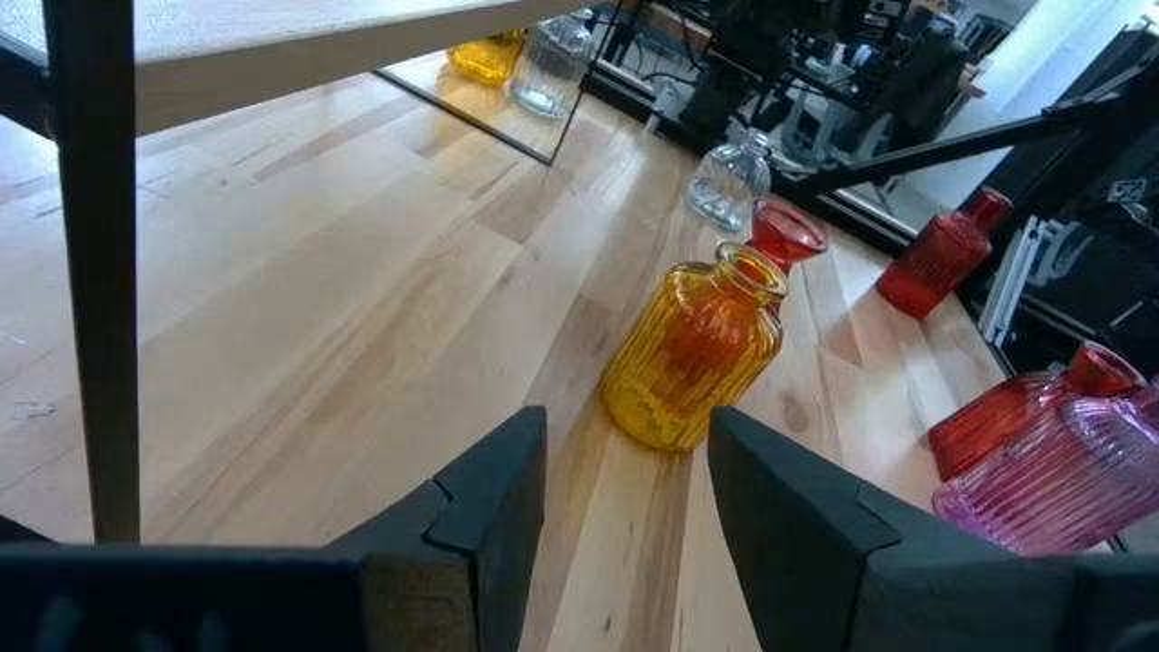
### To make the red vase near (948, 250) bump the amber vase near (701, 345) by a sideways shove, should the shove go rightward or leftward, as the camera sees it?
leftward

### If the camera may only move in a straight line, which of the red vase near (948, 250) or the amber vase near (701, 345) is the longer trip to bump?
the red vase

